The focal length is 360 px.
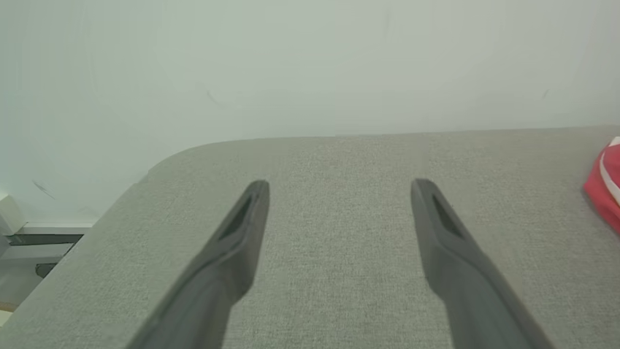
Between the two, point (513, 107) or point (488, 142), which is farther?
point (513, 107)

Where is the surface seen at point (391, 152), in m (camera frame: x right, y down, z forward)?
(0.100, -0.027, 0.422)

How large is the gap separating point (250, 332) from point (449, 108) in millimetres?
515

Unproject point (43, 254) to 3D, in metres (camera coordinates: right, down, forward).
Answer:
(-0.583, 0.176, 0.787)

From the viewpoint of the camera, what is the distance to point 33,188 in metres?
0.810

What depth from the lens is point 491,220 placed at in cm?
29.2

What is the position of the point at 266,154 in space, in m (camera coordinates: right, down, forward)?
(-0.055, -0.026, 0.462)

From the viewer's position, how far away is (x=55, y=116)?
712 mm

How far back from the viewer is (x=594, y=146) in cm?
37.8

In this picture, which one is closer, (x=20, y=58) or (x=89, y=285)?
(x=89, y=285)

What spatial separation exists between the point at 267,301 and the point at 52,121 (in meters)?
0.691

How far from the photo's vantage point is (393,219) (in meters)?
0.311

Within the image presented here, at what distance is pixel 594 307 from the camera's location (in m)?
0.214

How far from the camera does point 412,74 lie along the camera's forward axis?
584mm

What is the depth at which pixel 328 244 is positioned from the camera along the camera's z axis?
0.297 m

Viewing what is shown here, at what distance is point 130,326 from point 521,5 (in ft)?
2.099

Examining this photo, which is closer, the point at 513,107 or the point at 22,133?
the point at 513,107

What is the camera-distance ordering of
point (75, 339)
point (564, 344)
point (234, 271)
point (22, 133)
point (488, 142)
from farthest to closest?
point (22, 133)
point (488, 142)
point (75, 339)
point (564, 344)
point (234, 271)

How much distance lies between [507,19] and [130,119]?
2.253ft

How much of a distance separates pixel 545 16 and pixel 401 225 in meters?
0.459

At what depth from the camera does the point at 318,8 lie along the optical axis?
1.823ft

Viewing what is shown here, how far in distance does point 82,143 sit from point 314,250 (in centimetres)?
65.2

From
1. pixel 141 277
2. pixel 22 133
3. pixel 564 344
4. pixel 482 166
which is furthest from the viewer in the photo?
pixel 22 133
